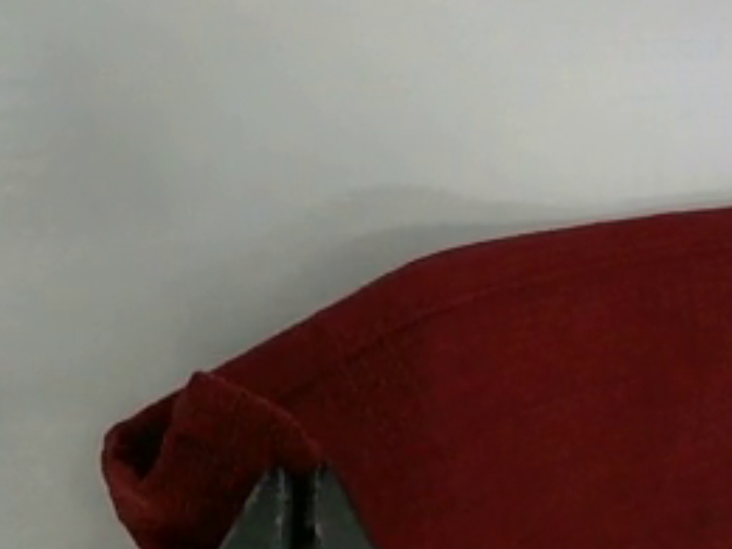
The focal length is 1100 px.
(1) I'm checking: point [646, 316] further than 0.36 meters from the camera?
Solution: No
